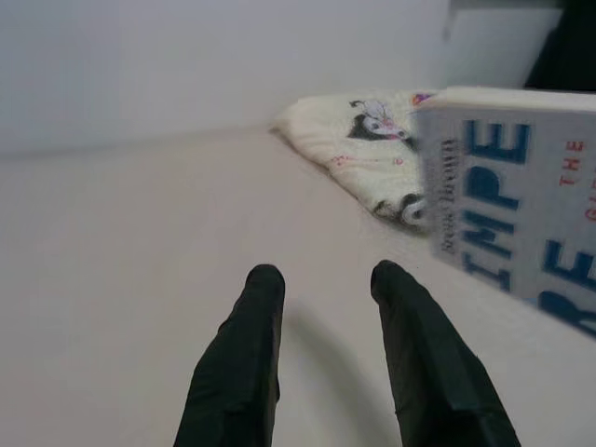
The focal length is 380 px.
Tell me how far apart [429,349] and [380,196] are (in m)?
0.668

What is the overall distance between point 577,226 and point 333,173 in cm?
62.3

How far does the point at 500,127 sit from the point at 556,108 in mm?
30

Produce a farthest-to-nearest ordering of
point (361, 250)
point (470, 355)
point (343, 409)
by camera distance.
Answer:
point (361, 250) → point (343, 409) → point (470, 355)

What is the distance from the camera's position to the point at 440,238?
0.275m

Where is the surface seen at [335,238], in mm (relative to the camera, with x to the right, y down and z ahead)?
(62, 25, 678)

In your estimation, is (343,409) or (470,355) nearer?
(470,355)

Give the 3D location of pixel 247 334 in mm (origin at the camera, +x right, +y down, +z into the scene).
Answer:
(-10, 21, 72)

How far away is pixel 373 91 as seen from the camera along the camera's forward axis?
41.34 inches

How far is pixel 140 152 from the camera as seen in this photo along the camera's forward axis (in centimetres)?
82.8

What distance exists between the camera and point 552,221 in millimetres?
212

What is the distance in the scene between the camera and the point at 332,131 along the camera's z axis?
0.880 metres

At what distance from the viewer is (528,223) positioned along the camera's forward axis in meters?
0.225

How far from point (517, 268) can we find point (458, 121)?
0.104m

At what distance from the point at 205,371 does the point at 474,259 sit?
0.236m

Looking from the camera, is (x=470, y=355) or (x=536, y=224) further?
(x=536, y=224)

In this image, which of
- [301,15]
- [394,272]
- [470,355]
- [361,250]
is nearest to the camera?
[470,355]

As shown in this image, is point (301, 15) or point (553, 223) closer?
point (553, 223)

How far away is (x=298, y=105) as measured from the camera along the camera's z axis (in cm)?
91.9

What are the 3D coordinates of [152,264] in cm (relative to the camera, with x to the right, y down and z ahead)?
(-23.0, 6.2, 58.7)

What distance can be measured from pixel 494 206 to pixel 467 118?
54 millimetres

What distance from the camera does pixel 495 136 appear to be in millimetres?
213

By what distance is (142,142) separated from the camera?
0.854 meters
